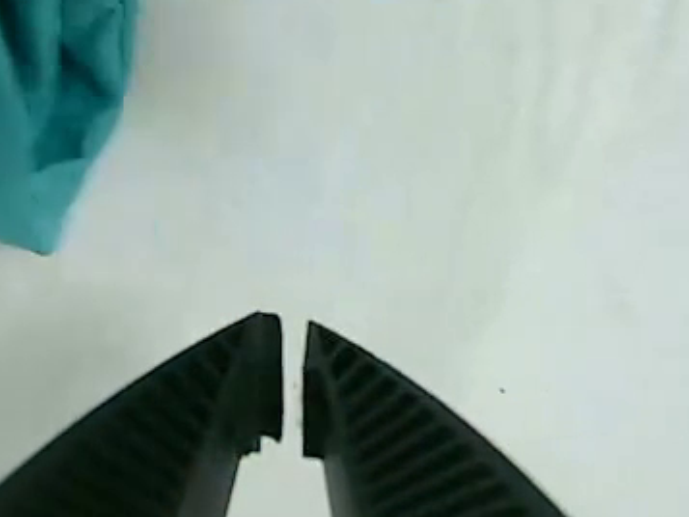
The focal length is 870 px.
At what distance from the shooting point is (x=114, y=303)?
17.1 cm

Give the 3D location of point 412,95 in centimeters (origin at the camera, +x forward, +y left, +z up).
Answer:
(15.9, -1.2, 3.0)

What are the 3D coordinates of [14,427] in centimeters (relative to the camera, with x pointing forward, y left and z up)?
(18.0, 6.8, -3.5)

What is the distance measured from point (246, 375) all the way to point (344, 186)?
55 mm

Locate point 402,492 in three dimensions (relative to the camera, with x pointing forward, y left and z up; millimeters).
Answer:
(96, -6, -25)

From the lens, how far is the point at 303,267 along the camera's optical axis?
0.170 metres

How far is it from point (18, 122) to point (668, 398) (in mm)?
139

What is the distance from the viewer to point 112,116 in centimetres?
15.8

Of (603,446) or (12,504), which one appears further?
(603,446)

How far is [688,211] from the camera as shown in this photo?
0.169m

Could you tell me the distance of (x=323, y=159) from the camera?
16.3 centimetres

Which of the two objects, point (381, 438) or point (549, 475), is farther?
point (549, 475)

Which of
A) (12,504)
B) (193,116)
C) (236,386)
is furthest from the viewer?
(193,116)

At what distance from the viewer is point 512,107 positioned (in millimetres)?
161

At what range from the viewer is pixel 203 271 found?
16.9 centimetres

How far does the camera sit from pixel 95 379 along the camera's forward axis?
17.6cm

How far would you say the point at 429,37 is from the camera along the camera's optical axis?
0.156m

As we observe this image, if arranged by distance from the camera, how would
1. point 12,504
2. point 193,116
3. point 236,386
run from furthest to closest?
point 193,116 → point 236,386 → point 12,504

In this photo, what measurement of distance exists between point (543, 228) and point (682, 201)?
0.088ft

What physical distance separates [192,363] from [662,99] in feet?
0.328

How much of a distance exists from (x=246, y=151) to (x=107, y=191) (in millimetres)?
28

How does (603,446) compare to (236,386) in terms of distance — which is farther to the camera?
(603,446)
